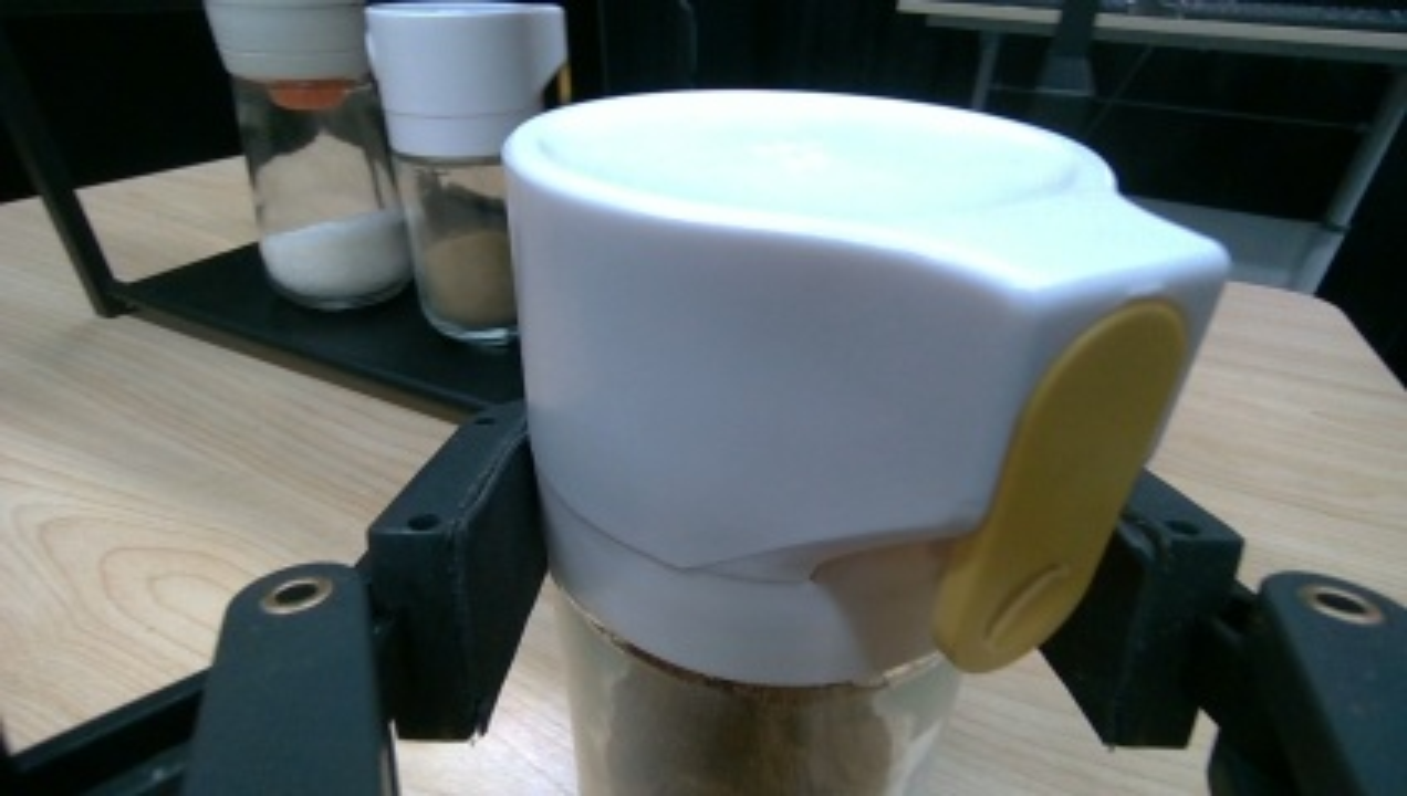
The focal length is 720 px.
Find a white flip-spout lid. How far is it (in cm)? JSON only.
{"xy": [466, 58], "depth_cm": 24.7}
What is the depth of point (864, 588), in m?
0.06
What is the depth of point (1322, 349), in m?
0.37
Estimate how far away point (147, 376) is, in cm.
29.8
